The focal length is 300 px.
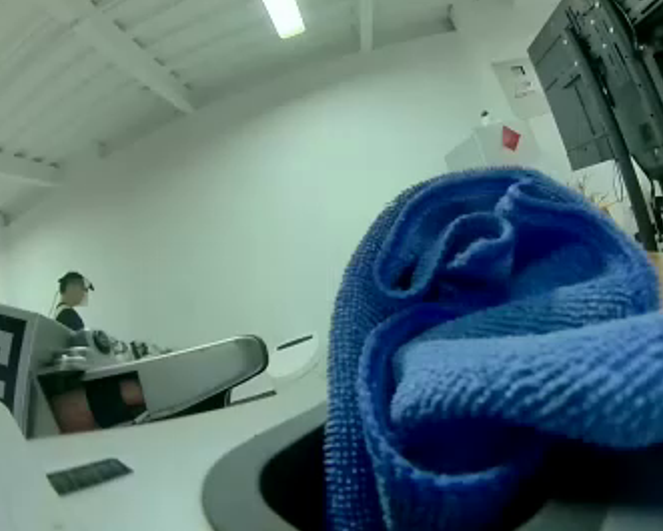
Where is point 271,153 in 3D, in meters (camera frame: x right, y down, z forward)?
(-0.543, -0.946, 2.560)

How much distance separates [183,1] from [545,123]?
9.673ft

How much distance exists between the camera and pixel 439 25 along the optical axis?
2.23 m

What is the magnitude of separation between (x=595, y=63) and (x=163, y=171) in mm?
3247

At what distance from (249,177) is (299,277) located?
0.96 meters

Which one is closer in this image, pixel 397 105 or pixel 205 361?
pixel 205 361

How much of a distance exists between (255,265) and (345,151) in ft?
4.03

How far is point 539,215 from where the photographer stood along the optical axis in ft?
0.23

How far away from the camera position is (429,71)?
2.25 m

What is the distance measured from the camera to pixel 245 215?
103.91 inches

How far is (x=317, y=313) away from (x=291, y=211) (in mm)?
881

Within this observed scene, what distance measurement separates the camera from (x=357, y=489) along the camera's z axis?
6.6 cm

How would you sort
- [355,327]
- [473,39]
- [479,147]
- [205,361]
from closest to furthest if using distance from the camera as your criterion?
[355,327], [205,361], [479,147], [473,39]

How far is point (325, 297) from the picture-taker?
2.60m

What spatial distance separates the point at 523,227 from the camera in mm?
72

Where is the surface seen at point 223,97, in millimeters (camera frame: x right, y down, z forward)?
(-1062, -1500, 2594)

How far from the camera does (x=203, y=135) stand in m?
2.65

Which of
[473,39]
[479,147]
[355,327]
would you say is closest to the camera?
[355,327]

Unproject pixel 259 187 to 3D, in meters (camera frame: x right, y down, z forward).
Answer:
(-0.630, -0.653, 2.598)

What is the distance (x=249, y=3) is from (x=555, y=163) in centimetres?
275.3

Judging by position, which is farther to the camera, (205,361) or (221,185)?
(221,185)

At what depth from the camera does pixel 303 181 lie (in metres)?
2.53

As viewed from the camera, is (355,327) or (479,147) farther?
(479,147)
